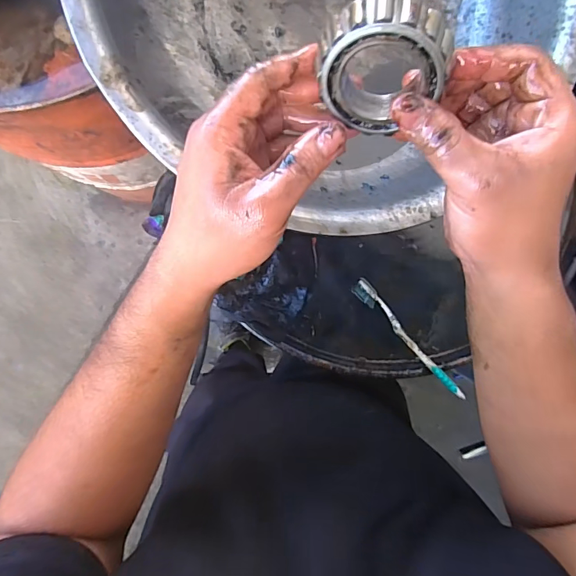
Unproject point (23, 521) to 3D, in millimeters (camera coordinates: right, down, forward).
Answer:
(-166, 144, 287)

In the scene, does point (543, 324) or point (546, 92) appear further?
point (543, 324)

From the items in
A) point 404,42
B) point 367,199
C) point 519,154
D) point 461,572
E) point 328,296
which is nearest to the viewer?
point 404,42

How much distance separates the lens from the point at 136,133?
356 millimetres

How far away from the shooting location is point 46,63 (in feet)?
1.597

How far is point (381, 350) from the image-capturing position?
545 mm

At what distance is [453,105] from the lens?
0.798 feet

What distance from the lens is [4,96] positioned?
48.3 cm

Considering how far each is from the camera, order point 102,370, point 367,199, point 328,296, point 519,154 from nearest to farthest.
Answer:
point 519,154, point 102,370, point 367,199, point 328,296

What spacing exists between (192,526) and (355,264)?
1.129ft

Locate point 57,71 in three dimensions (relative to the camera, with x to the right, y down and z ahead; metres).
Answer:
(-0.275, -0.260, 0.487)

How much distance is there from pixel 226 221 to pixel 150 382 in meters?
0.120

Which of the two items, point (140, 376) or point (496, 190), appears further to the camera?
point (140, 376)

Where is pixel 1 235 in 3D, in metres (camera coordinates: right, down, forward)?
(-0.890, -0.169, 1.324)

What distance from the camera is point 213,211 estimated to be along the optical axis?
219 millimetres

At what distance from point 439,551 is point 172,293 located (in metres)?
0.206

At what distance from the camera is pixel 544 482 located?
1.017ft

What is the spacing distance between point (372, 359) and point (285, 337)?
0.389ft

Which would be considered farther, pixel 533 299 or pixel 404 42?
pixel 533 299

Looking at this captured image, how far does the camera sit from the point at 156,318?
0.252 m

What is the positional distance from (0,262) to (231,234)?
4.636 ft

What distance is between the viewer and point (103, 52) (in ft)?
1.128
